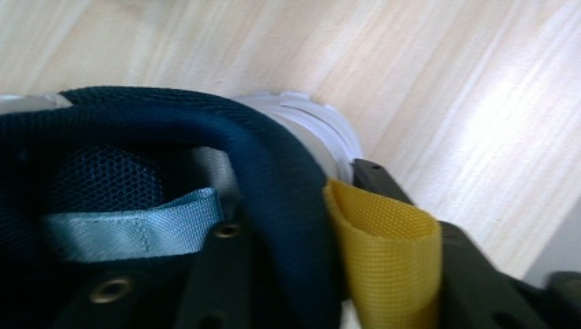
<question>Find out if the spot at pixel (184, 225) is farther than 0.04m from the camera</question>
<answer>yes</answer>
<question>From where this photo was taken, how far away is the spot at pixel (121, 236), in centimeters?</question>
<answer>9.4cm</answer>
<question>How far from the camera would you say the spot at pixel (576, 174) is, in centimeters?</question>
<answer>15.3cm</answer>
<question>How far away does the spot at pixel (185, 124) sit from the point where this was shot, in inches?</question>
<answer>3.4in</answer>
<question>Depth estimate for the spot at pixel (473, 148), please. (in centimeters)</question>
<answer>15.1cm</answer>
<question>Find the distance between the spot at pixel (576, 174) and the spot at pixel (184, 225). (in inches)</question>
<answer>7.6in</answer>
